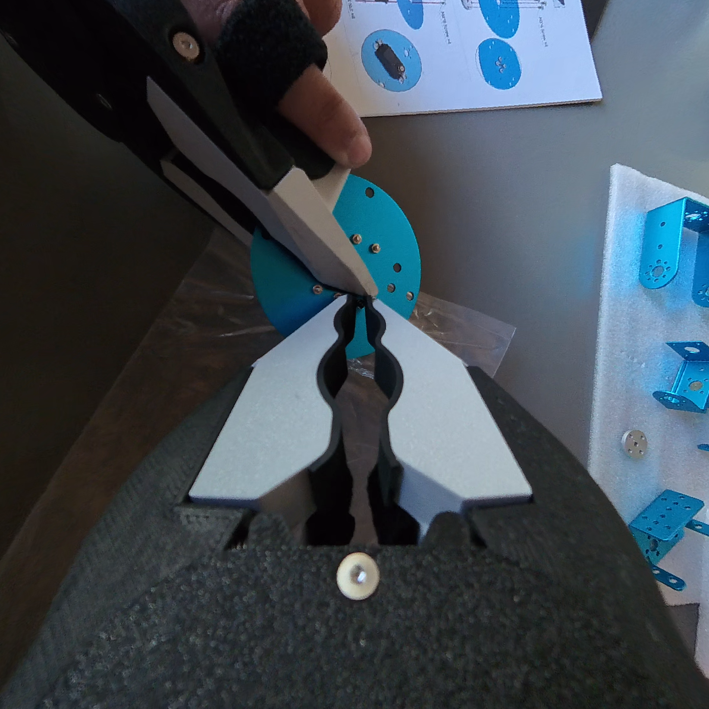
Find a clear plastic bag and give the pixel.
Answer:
(457, 326)

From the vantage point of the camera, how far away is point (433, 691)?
0.042 metres

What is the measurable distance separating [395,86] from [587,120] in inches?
6.03

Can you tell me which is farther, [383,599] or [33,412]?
[33,412]

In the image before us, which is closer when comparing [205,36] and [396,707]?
[396,707]

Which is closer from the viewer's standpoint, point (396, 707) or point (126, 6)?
point (396, 707)

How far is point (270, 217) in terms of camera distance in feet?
0.390

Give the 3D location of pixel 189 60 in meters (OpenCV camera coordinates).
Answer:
(-0.041, -0.075, 0.085)

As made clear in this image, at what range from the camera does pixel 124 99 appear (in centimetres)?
10.8

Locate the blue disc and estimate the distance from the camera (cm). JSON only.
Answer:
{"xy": [381, 236], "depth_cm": 15.5}

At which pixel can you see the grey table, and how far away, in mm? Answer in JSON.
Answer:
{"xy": [511, 174], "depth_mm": 228}

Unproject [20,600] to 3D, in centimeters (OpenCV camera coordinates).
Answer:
(-14.6, 10.7, 16.4)

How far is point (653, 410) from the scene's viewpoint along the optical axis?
0.249 m

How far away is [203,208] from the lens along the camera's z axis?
154 mm

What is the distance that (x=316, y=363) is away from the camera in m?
0.097

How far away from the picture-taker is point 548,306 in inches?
9.20

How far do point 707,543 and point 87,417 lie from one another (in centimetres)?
41.0

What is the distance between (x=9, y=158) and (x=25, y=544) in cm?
17.6

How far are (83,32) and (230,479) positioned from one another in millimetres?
117

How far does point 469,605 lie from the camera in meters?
0.048
